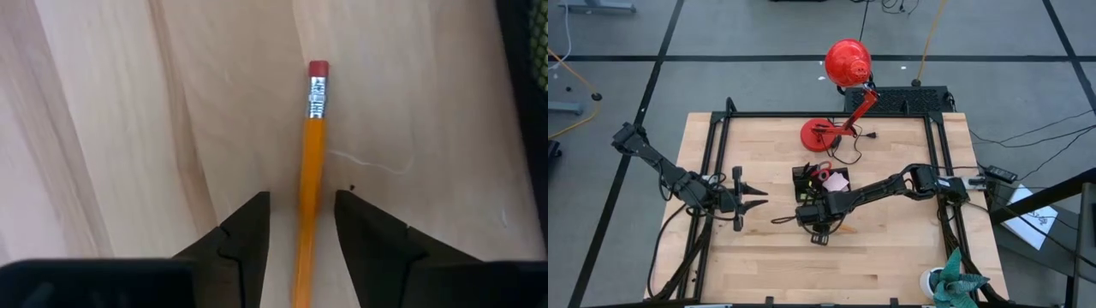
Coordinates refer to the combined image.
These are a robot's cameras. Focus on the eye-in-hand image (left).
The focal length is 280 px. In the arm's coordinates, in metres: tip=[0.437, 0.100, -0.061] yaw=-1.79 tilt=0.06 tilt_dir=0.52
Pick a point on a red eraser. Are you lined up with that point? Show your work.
Red eraser: pixel (319, 68)
Spot straight below the gripper: (301, 202)
Gap right in the image ≈ 0.004 m
Gap up in the image ≈ 0.050 m
Image right, in the arm's axes = (cos(yaw), sin(yaw)) = (cos(-1.79), sin(-1.79)) = (-0.217, -0.976)
Image up, in the arm's axes = (-sin(yaw), cos(yaw)) = (0.976, -0.217)
Move = gap right × image right + gap up × image up = 0.004 × (-0.217, -0.976) + 0.050 × (0.976, -0.217) = (0.048, -0.015) m
New position = tip + move = (0.437, 0.100) + (0.048, -0.015) = (0.485, 0.085) m
Distance to move = √(0.048² + (-0.015)²) = 0.050 m
Lined up (within 0.02 m)? 0.050 ≥ 0.02, so no
